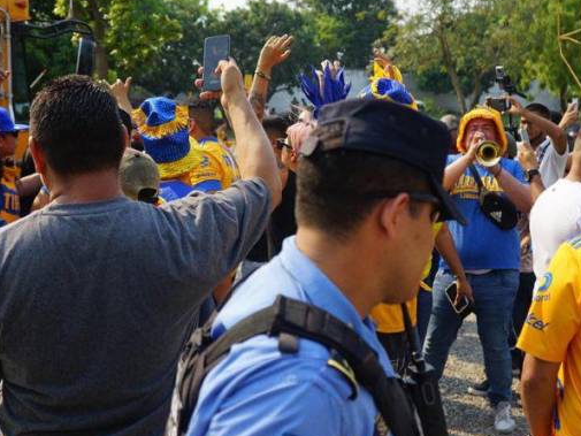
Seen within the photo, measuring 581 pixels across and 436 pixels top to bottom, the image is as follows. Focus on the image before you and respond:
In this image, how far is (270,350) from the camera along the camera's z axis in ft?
4.59

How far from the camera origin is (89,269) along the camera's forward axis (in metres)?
2.32

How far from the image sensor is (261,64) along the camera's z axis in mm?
3280

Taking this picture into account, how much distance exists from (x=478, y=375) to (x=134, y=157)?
392 centimetres

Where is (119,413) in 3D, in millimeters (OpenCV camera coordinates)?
(-509, 580, 2433)

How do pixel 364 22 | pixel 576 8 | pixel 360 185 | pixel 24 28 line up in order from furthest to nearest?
pixel 364 22, pixel 576 8, pixel 24 28, pixel 360 185

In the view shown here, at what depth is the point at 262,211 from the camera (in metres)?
2.69

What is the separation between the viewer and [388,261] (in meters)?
1.65

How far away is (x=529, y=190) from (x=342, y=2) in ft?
242

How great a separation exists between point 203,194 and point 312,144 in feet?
3.68

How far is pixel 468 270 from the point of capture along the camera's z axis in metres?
5.56

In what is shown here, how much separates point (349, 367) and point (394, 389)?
0.14 m

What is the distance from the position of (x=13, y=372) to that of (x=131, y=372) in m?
0.34

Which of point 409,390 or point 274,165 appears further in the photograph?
point 274,165

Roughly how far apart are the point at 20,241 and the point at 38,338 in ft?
0.93

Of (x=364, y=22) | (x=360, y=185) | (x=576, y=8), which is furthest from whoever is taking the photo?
(x=364, y=22)

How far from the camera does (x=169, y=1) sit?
5566cm

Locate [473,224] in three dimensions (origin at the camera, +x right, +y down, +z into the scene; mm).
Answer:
(1254, 46, 5514)

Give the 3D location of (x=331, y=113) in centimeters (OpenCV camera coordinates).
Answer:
(9, -22, 170)

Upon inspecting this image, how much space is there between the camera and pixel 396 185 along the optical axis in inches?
64.1

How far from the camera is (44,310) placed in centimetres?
231

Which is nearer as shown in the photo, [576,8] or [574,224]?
[574,224]
